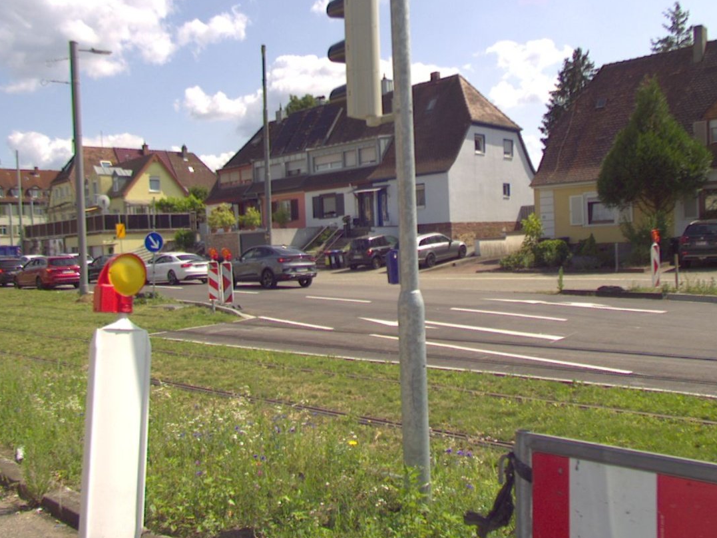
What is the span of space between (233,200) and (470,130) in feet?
62.4

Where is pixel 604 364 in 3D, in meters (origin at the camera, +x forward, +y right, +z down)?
(8.41, 3.10, 1.16)

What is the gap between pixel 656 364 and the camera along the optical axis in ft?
26.8

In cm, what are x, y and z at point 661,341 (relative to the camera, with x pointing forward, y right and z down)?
(958, 435, 100)

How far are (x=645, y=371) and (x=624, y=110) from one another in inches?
1031

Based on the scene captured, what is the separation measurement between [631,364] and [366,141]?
108 ft

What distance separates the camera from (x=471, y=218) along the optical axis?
36634 millimetres

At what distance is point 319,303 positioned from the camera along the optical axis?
17.7m

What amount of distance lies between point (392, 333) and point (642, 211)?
20.5 metres

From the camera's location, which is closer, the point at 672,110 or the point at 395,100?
the point at 395,100

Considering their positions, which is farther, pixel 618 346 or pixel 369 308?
pixel 369 308

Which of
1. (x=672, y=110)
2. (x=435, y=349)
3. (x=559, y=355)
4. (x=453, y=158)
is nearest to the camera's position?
(x=559, y=355)

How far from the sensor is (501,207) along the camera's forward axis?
128 ft

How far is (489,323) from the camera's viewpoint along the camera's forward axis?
12.3 meters

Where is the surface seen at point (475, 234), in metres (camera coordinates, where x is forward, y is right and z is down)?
(36.88, 6.49, -1.86)

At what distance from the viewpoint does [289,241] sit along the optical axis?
38.4 m

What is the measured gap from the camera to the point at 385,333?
12029 mm

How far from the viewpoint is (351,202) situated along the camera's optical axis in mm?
40196

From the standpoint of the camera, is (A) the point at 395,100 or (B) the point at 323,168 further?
(B) the point at 323,168

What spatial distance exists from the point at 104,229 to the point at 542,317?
44.4 m

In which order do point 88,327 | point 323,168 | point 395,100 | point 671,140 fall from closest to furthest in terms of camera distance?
point 395,100 < point 88,327 < point 671,140 < point 323,168

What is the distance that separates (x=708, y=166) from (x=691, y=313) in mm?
14811

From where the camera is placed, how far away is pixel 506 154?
3953 cm
